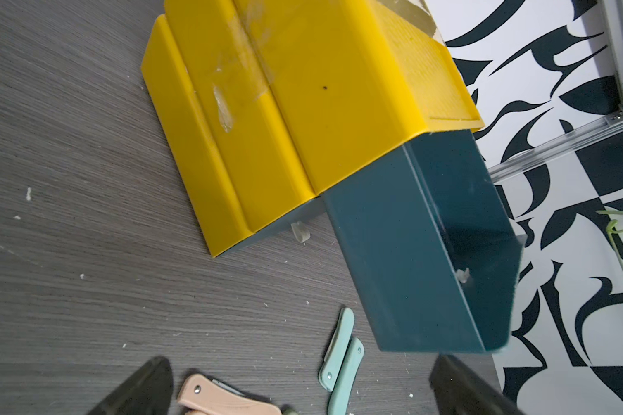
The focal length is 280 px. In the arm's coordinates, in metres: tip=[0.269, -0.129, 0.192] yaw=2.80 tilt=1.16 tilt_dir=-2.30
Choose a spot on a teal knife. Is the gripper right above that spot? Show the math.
Teal knife: at (341, 394)
Spot straight below the gripper: (146, 384)
Error right in the picture ≈ 0.208 m
Error up in the picture ≈ -0.007 m
Picture right, in the arm's axes = (cos(yaw), sin(yaw)) = (cos(2.80), sin(2.80)) = (-0.942, 0.335)
Picture up, in the arm's axes = (-sin(yaw), cos(yaw)) = (-0.335, -0.942)
Move = error right * picture right + error up * picture up = 0.208 * (-0.942, 0.335) + (-0.007) * (-0.335, -0.942) = (-0.194, 0.076) m
Target = tip + move = (0.269, -0.129) + (-0.194, 0.076) = (0.075, -0.053) m
Distance to move = sqrt((-0.194)^2 + 0.076^2) = 0.208 m
Lined up (within 0.02 m)? 0.208 >= 0.02, so no
